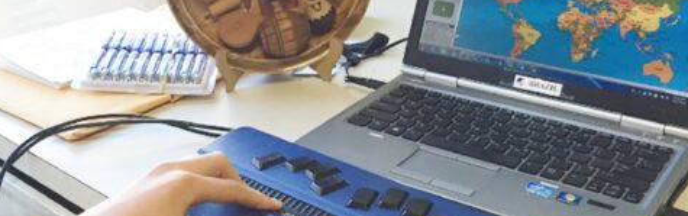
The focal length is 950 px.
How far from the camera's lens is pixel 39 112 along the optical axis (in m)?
1.07

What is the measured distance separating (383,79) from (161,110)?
0.92 feet

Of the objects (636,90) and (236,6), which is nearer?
(636,90)

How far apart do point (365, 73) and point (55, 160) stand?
0.42m

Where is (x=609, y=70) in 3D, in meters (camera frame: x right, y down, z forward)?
(0.27, -0.04, 0.98)

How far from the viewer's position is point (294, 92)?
1167 mm

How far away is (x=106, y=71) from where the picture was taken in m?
1.14

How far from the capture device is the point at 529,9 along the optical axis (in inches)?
40.4

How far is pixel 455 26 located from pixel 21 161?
19.7 inches

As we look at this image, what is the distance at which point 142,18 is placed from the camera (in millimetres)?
1402

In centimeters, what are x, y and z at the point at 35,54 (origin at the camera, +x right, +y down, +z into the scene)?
(-40, -7, 122)

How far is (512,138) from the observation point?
3.11 feet

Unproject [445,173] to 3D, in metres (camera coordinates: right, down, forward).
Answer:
(0.09, 0.06, 0.89)

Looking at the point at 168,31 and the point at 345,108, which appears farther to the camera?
the point at 168,31

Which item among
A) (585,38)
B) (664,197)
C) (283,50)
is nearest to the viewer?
(664,197)

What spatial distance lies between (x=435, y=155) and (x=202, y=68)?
0.37m

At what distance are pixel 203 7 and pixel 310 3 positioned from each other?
132mm

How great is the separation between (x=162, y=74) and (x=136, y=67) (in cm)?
4

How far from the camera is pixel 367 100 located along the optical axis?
1.06 metres

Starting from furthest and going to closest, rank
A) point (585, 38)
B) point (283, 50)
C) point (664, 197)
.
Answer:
1. point (283, 50)
2. point (585, 38)
3. point (664, 197)

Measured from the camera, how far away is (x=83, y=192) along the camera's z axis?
93 centimetres

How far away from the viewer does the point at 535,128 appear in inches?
38.1

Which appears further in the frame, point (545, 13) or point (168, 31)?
point (168, 31)
